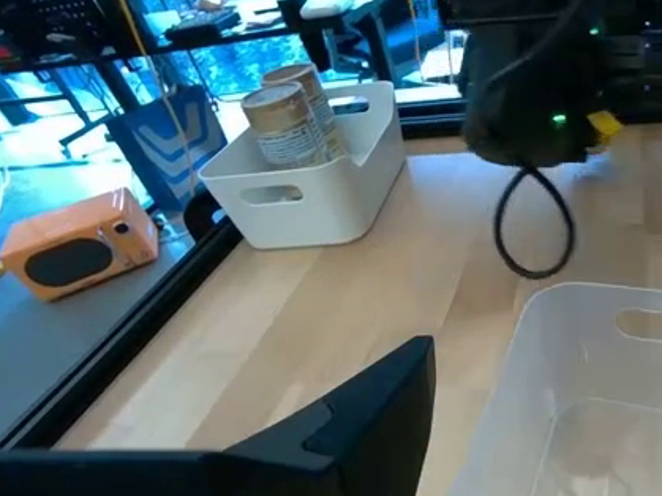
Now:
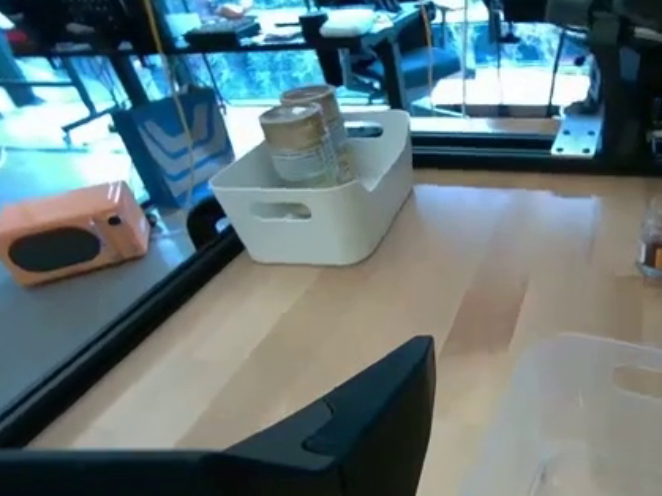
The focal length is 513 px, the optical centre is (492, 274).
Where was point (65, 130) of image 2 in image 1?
[63, 143]
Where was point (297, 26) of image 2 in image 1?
[277, 10]
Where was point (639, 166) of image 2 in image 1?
[633, 114]
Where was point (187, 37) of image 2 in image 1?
[167, 34]
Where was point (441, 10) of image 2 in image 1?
out of view
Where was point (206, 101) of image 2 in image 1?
[196, 100]
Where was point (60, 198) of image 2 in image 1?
[67, 211]
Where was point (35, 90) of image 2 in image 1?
[28, 107]
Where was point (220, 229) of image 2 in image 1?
[217, 220]
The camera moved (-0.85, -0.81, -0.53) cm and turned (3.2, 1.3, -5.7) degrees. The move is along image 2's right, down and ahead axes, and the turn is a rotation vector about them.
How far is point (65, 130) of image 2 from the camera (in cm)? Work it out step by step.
Match in image 1: (63, 143)
Lens distortion: too large to triangulate
Estimated depth ≈ 340.2 cm
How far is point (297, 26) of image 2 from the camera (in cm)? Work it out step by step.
Match in image 1: (277, 10)
Lens distortion: small
With the camera's turn undone = (277, 10) rotated by (-3.2, -1.3, 5.7) degrees = (295, 23)
Disparity in y = 23 - 26 = -3 px, too small to triangulate
Estimated depth ≈ 196.7 cm
